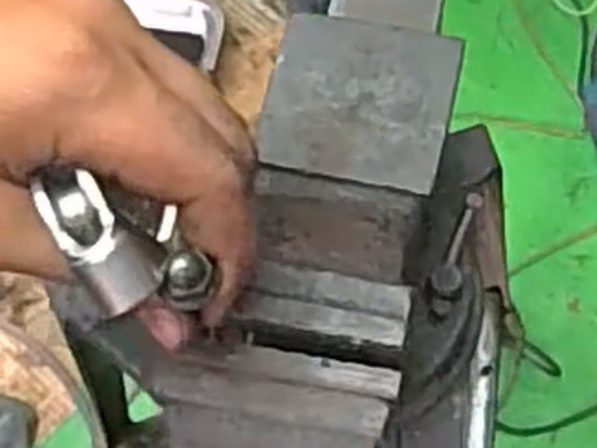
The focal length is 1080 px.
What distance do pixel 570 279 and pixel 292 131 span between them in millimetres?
905

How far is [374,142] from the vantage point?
39.5 centimetres

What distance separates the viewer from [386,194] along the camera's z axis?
15.19 inches

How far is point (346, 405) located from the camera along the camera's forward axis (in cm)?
33.3

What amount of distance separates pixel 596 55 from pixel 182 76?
1.133 metres

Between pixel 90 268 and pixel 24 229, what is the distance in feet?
0.076

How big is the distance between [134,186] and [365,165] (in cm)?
13.9

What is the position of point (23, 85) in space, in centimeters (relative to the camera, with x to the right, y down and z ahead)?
(-6.2, -3.2, 25.8)

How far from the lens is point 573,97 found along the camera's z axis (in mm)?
1324

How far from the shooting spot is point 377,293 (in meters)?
0.339

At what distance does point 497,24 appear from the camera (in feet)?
4.480

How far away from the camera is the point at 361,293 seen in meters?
0.340

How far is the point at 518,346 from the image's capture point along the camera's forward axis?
117.0 centimetres

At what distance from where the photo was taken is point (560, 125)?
1.308 meters

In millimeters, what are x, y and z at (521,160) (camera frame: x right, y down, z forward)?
(272, -78, 1288)

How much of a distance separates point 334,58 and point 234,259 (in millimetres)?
146

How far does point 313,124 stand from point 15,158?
0.152m

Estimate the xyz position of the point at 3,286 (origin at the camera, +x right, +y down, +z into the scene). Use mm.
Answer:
(-320, 67, 1263)
